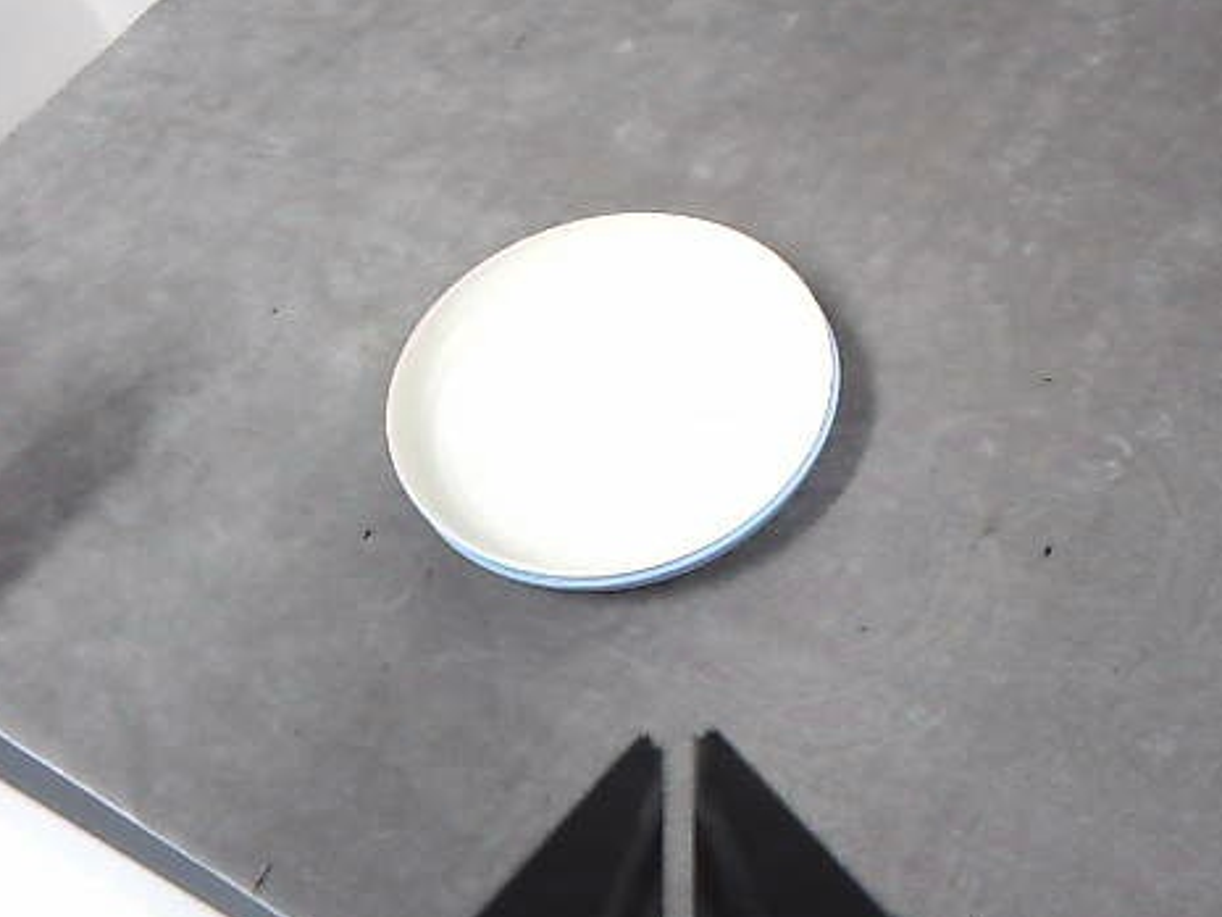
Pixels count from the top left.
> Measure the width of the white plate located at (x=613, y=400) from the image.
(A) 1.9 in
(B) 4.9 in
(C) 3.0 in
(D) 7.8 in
(D)
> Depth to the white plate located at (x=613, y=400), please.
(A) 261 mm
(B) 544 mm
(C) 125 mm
(B)
